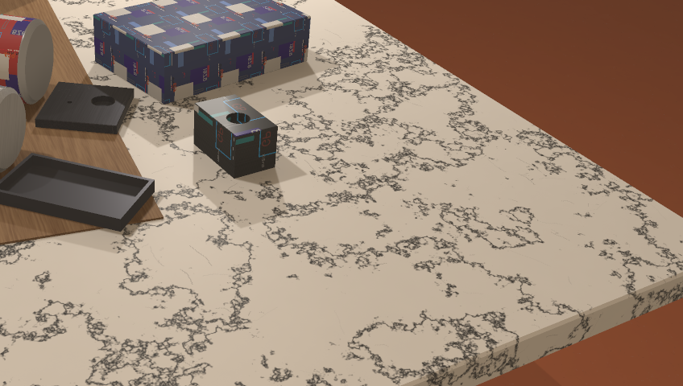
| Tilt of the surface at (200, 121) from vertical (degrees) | 0 |
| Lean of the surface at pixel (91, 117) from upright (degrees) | 90 |
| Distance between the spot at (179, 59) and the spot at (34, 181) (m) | 0.191 |
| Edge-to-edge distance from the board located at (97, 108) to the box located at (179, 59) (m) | 0.014 |
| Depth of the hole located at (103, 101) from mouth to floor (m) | 0.005 |
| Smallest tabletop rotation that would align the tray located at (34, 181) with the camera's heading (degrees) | 80 |
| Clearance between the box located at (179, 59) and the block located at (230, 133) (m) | 0.076 |
